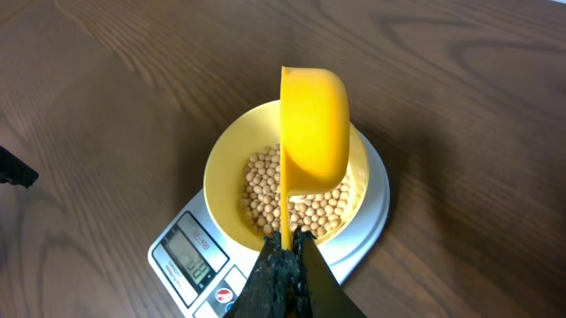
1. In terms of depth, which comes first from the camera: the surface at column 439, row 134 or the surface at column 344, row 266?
Should be the surface at column 344, row 266.
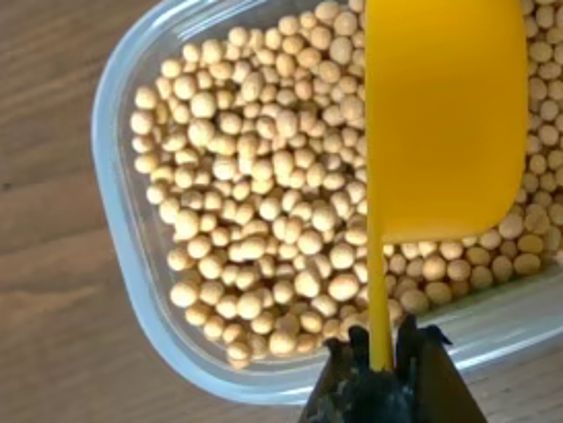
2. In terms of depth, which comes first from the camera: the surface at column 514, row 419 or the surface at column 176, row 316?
Should be the surface at column 176, row 316.
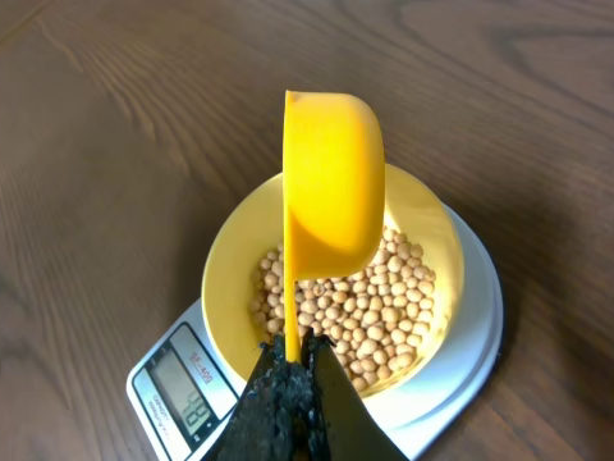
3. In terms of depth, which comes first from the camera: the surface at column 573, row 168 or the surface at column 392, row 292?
Should be the surface at column 392, row 292.
